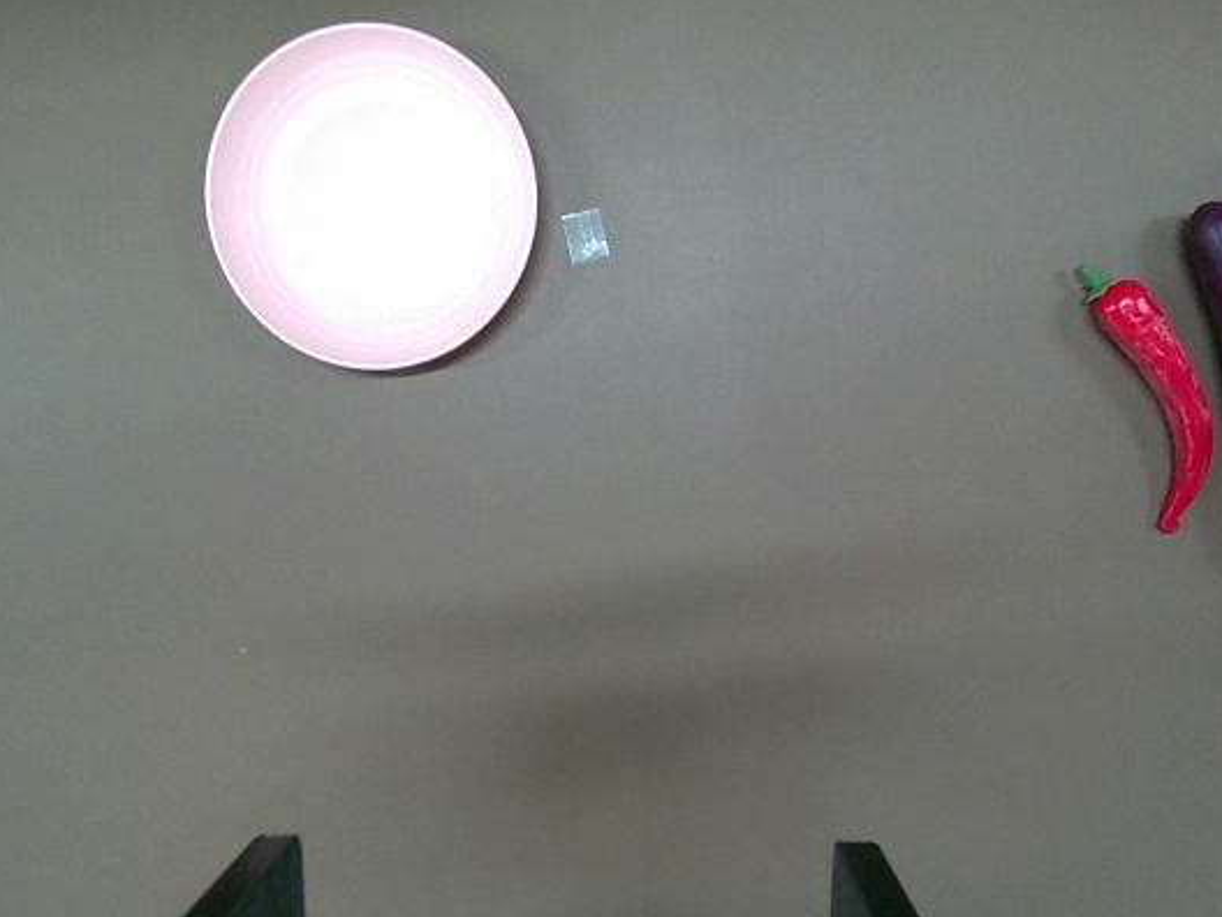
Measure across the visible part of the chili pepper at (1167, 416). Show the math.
Physical size ~ 14.1 cm
Edge pixels: (1124, 280), (1193, 496)
Size in the image = sqrt((1193 - 1124)**2 + (496 - 280)**2) = 227 px
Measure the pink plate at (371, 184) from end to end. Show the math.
Physical size ~ 19.8 cm
Edge pixels: (371, 24), (371, 369)
Size in the image = 369 - 24 = 345 px
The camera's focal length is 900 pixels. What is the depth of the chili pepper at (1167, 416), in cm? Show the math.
Depth = focal length * physical size / size in the image = 900 * 14.1 / 227 = 55.9 cm
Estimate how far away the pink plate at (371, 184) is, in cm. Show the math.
Depth = focal length * physical size / size in the image = 900 * 19.8 / 345 = 51.7 cm
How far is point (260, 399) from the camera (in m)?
0.570
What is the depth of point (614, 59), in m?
0.536
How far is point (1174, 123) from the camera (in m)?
0.533
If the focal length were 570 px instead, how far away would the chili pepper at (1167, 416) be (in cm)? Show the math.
Depth = focal length * physical size / size in the image = 570 * 14.1 / 227 = 35.4 cm
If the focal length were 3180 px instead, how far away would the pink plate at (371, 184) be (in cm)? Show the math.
Depth = focal length * physical size / size in the image = 3180 * 19.8 / 345 = 182.5 cm
